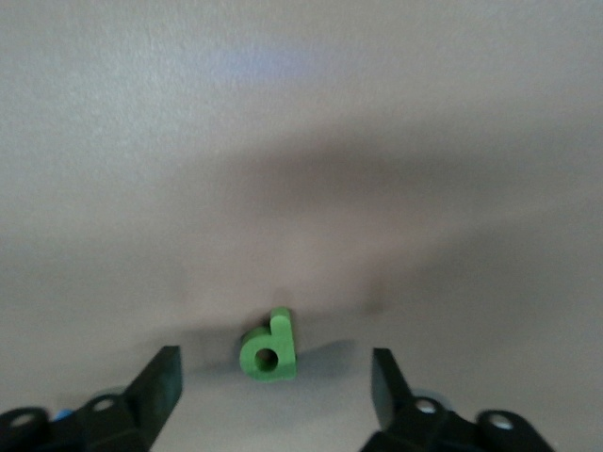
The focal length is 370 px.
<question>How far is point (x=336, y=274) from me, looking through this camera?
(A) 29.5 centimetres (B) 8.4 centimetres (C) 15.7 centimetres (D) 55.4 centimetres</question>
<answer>C</answer>
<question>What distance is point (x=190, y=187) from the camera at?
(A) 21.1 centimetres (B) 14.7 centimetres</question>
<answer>B</answer>
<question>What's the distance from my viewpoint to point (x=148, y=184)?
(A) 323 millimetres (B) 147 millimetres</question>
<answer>B</answer>
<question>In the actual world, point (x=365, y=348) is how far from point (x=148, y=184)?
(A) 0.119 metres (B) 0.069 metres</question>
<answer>A</answer>
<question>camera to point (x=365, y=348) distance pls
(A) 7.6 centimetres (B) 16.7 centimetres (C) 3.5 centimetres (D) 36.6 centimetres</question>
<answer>B</answer>
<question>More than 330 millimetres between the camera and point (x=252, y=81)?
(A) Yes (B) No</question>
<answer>B</answer>
